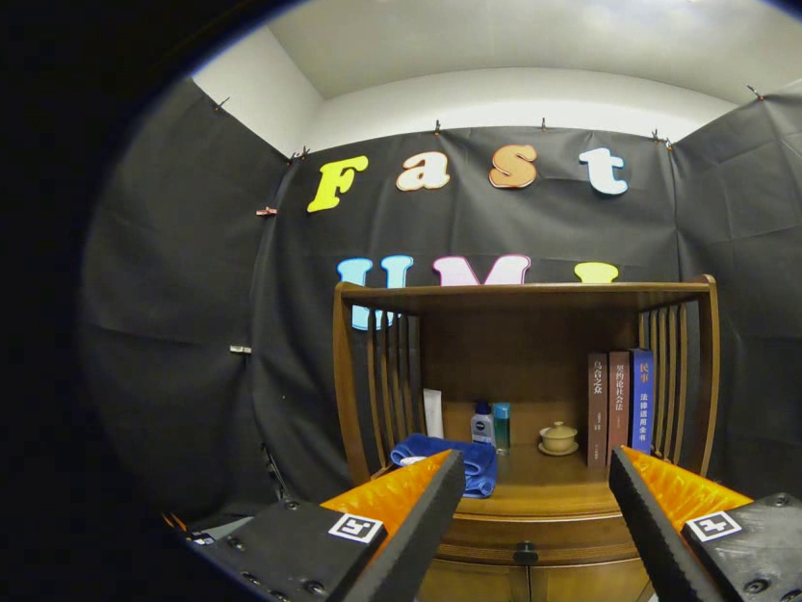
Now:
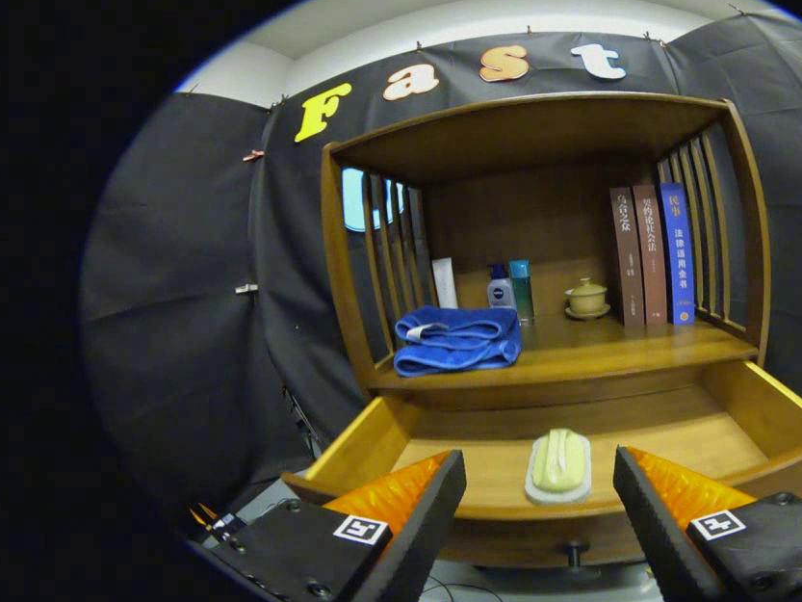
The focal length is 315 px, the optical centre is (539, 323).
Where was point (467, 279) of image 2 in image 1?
[453, 408]
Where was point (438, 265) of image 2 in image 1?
[429, 395]
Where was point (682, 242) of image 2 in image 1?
[645, 404]
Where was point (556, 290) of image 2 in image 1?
[531, 426]
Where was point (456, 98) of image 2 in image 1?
[463, 203]
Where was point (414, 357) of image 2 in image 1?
hidden
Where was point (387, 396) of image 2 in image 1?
hidden
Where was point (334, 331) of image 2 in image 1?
[319, 411]
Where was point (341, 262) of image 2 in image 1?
[349, 403]
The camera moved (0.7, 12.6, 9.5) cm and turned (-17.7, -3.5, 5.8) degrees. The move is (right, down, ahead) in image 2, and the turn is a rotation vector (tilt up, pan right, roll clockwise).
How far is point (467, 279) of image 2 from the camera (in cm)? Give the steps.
Match in image 1: (453, 408)
Lens distortion: too large to triangulate
Estimated depth ≈ 69.7 cm
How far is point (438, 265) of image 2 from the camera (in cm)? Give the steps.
Match in image 1: (429, 395)
Lens distortion: too large to triangulate
Estimated depth ≈ 62.2 cm
